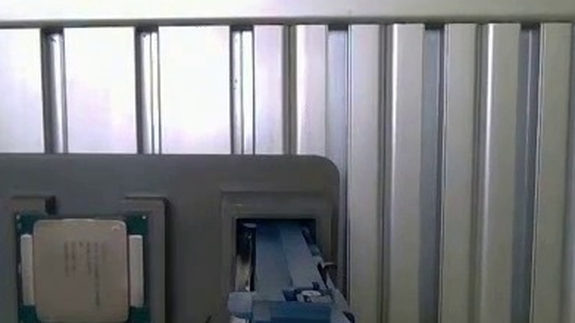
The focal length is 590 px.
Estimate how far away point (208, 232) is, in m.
0.238
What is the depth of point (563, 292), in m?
0.250
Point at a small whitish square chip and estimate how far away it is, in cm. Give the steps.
Position in the image: (80, 253)
Opposite edges: (34, 271), (127, 271)
Apparent size = 127 - 34 = 93 px
Actual size ≈ 3.6 cm
Distance = focal length × actual size / apparent size = 590 × 3.6 / 93 = 22.8 cm
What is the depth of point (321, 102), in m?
0.242
